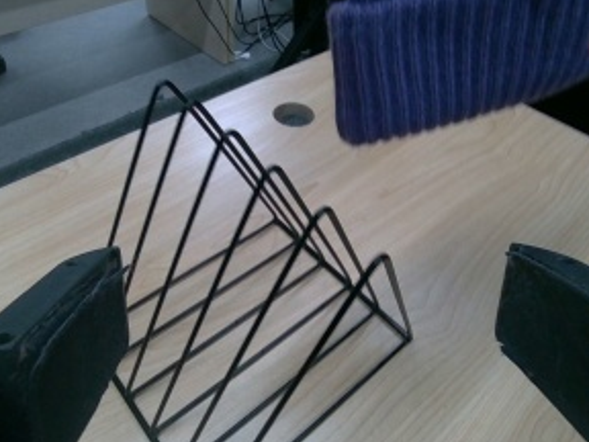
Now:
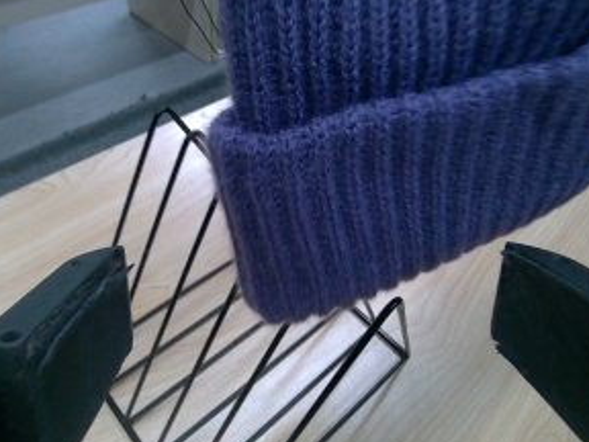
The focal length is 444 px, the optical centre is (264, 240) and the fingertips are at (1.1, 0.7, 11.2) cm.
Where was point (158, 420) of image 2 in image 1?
[157, 396]
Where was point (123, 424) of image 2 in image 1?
[125, 397]
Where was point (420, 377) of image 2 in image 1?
[422, 360]
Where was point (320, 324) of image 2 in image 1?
[321, 306]
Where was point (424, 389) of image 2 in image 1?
[425, 372]
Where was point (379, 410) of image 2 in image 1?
[380, 390]
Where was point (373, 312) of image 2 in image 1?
[376, 296]
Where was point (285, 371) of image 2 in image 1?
[286, 350]
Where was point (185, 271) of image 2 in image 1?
[174, 261]
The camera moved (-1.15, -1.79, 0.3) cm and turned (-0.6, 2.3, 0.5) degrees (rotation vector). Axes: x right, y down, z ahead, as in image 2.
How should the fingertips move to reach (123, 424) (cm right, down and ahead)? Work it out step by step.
Match in image 1: (125, 397)
Lens distortion: small
Corrected for the turn = (125, 397) rotated by (0.6, -2.3, -0.5) degrees = (107, 395)
Disparity in y = 395 − 424 = -29 px
Pixels from centre = 395 − 240 = 155 px
Depth = (focal length × move down − pixels from centre × move ahead) / disparity = (444 × (-1.79) − 155 × 0.3) / (-29) = (-794.76 − 46.5) / (-29) = -841.26 / (-29) = 29.0 cm
Right of the camera = (x − centre x) × depth / focal length = (123 − 264) × 29.0 / 444 = -9.2 cm
Down from the camera = (y − centre y) × depth / focal length = (424 − 240) × 29.0 / 444 = 12.0 cm
From the fingertips = (right, down, depth) − fingertips = (-9.2, 12.0, 29.0) − (1.1, 0.7, 11.2) = (-10.3, 11.3, 17.8) cm
If I closed now, would that point be between the fingertips? no
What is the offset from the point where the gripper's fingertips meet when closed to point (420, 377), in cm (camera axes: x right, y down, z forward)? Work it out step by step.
Match in image 1: (422, 360)
Lens distortion: small
Corrected for the turn = (422, 360) rotated by (0.6, -2.3, -0.5) degrees = (403, 352)
Disparity in y = 352 − 377 = -25 px
Pixels from centre = 352 − 240 = 112 px
Depth = (focal length × move down − pixels from centre × move ahead) / disparity = (444 × (-1.79) − 112 × 0.3) / (-25) = (-794.76 − 33.6) / (-25) = -828.36 / (-25) = 33.1 cm
Right of the camera = (x − centre x) × depth / focal length = (420 − 264) × 33.1 / 444 = 11.6 cm
Down from the camera = (y − centre y) × depth / focal length = (377 − 240) × 33.1 / 444 = 10.2 cm
From the fingertips = (right, down, depth) − fingertips = (11.6, 10.2, 33.1) − (1.1, 0.7, 11.2) = (10.5, 9.5, 21.9) cm
If I closed now, would that point be between the fingertips? no
